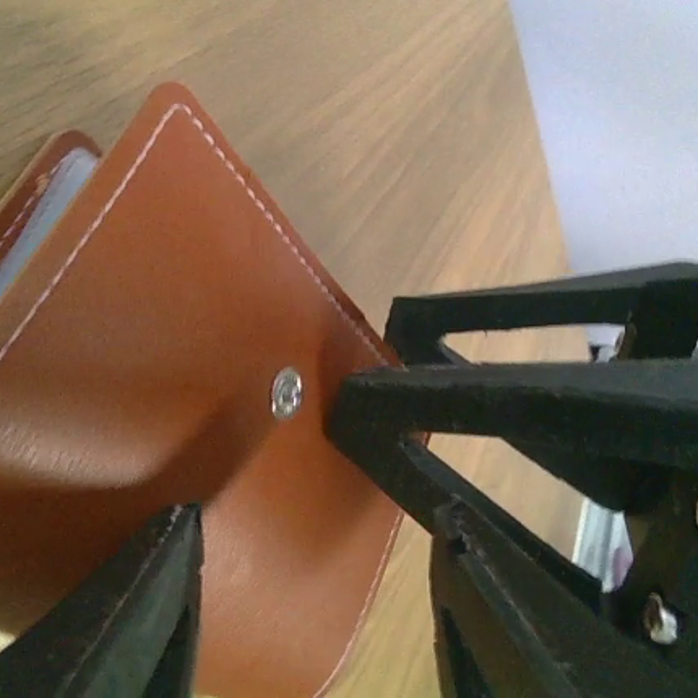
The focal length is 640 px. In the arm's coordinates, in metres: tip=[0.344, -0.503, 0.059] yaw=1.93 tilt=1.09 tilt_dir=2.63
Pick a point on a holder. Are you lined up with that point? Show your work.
Holder: at (119, 390)
Where the gripper would land if lowered straight down: (236, 534)
Error right in the picture: about -0.026 m
Error up in the picture: about 0.022 m
Picture right, in the arm's axes = (cos(yaw), sin(yaw)) = (cos(1.93), sin(1.93)) = (-0.352, 0.936)
Picture up, in the arm's axes = (-sin(yaw), cos(yaw)) = (-0.936, -0.352)
Move = error right * picture right + error up * picture up = -0.026 * (-0.352, 0.936) + 0.022 * (-0.936, -0.352) = (-0.011, -0.032) m
Target = tip + move = (0.344, -0.503) + (-0.011, -0.032) = (0.333, -0.535) m
Length of the move = sqrt((-0.011)^2 + (-0.032)^2) = 0.034 m
Lined up (within 0.02 m)? 0.034 >= 0.02, so no
